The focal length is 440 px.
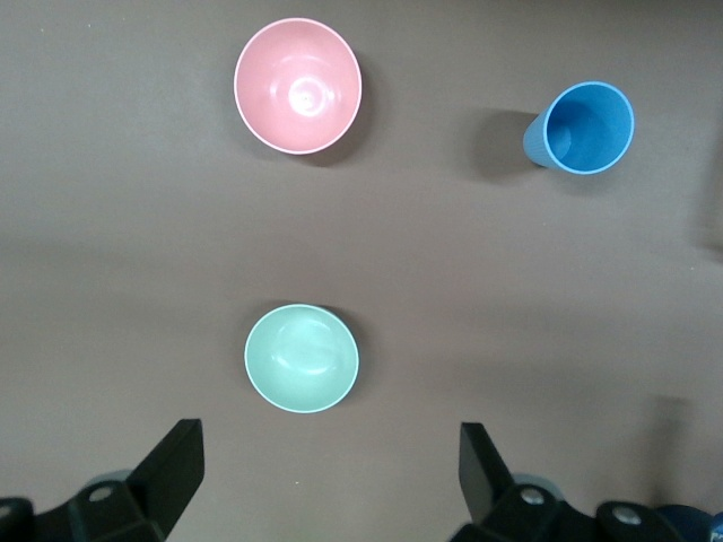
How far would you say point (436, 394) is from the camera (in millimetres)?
572

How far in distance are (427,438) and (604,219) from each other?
35.7 cm

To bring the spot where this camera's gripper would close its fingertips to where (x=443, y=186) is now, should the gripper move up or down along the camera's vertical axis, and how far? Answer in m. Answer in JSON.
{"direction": "up", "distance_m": 0.163}

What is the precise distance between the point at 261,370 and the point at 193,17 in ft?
1.40

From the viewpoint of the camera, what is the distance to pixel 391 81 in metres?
0.51

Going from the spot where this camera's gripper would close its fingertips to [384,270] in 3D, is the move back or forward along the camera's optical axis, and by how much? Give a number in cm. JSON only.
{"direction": "forward", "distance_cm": 38.2}

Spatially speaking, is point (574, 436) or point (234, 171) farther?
point (574, 436)

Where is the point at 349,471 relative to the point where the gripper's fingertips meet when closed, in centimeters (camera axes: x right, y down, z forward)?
(-0.9, 21.4, 43.5)

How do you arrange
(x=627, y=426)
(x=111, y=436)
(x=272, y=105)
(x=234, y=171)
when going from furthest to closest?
(x=111, y=436)
(x=627, y=426)
(x=234, y=171)
(x=272, y=105)

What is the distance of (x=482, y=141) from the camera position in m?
0.51

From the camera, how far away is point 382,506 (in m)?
0.61

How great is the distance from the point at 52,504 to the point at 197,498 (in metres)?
0.22

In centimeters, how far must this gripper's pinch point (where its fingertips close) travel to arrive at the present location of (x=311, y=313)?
39.1

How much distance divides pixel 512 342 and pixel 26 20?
0.70 metres

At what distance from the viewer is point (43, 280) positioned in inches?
22.39

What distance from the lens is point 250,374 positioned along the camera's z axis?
52.8cm

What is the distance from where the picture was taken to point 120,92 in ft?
1.71

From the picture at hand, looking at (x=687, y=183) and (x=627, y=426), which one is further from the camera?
(x=627, y=426)

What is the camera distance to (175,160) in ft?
1.75

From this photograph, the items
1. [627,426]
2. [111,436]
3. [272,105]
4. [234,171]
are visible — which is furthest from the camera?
[111,436]

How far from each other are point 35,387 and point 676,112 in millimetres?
886

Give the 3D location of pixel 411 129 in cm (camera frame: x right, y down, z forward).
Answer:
(5.6, -16.9, 51.3)

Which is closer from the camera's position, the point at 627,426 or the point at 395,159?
the point at 395,159

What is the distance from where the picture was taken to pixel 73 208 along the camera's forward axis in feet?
1.80

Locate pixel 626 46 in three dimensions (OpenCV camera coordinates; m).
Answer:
(0.294, -0.254, 0.486)

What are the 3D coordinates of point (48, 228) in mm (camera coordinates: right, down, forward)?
(-406, -57, 556)

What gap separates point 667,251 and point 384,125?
37.3 cm
